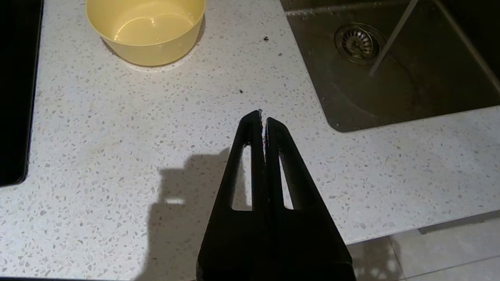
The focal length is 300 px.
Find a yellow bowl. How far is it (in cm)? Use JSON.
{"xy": [147, 1], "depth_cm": 33.8}
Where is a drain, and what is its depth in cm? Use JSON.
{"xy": [359, 40], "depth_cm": 64.6}
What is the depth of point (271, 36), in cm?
34.3
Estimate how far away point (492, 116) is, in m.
0.318
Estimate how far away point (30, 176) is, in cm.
25.8
